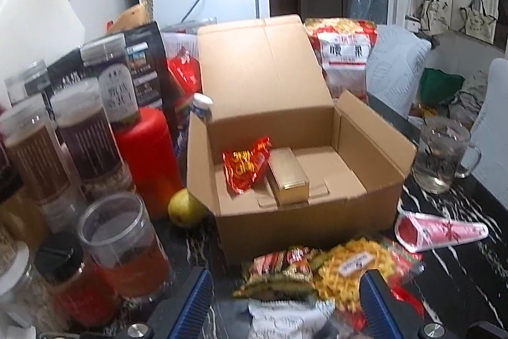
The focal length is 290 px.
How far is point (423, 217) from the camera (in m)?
0.40
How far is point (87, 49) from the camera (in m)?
0.24
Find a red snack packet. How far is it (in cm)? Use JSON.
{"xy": [243, 168], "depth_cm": 46.1}
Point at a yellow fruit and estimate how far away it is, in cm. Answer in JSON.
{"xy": [185, 210], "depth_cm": 37.6}
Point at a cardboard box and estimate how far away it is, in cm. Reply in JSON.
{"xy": [264, 84], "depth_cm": 50.4}
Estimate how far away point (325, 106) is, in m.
0.51
